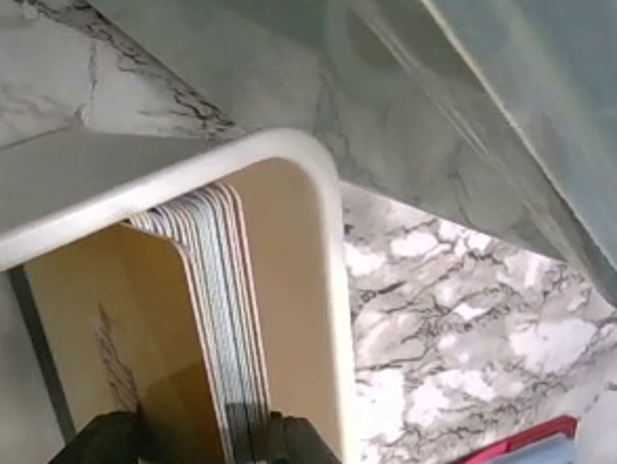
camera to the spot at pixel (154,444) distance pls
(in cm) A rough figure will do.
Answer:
It's 15 cm away.
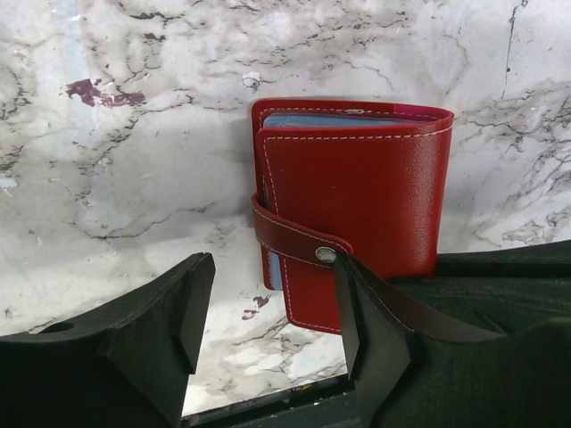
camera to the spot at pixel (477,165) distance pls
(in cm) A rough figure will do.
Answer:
It's 21 cm away.
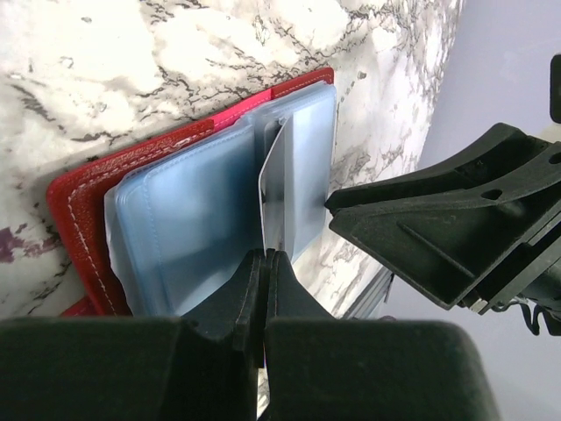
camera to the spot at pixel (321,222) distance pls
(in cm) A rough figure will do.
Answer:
It's 22 cm away.
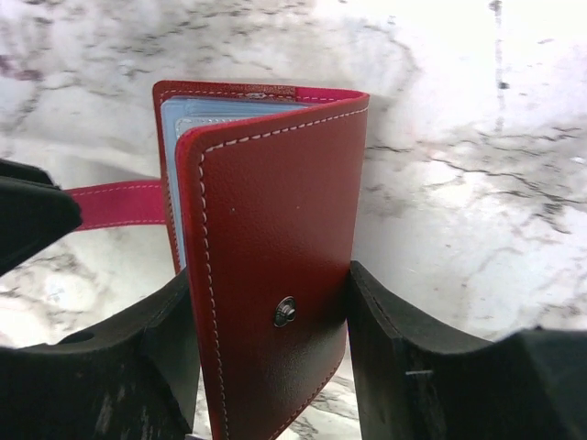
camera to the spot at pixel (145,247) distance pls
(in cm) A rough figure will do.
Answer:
It's 18 cm away.
